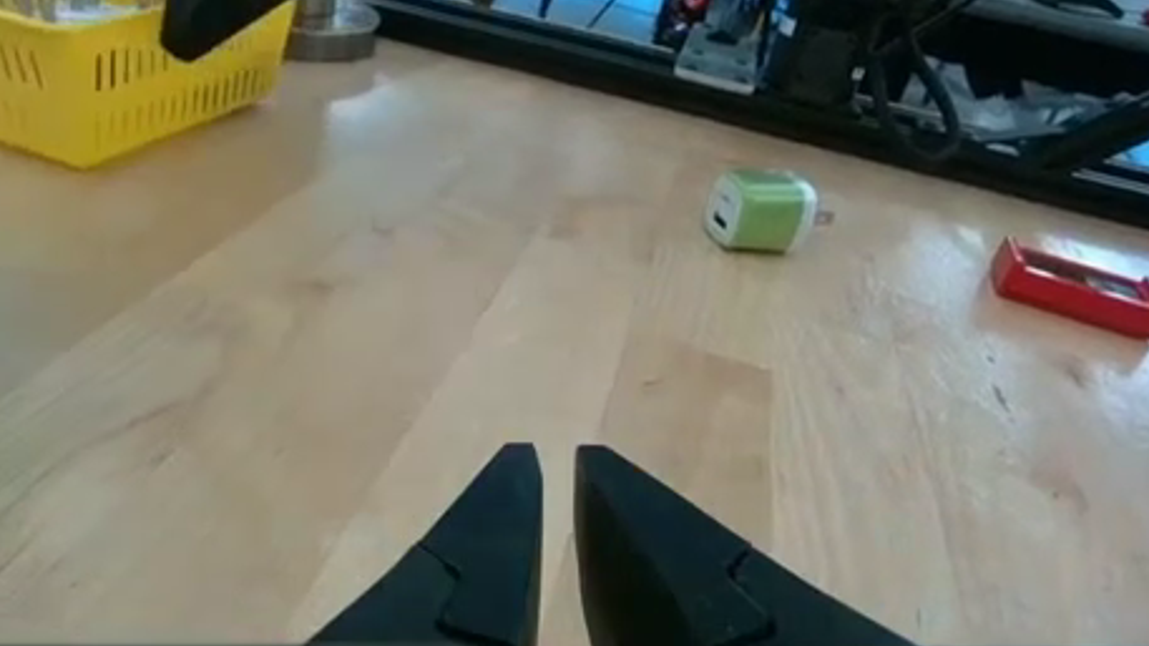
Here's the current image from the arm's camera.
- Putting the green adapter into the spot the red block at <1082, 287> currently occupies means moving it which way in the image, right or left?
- Right
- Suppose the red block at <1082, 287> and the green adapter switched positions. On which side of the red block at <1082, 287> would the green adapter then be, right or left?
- Right
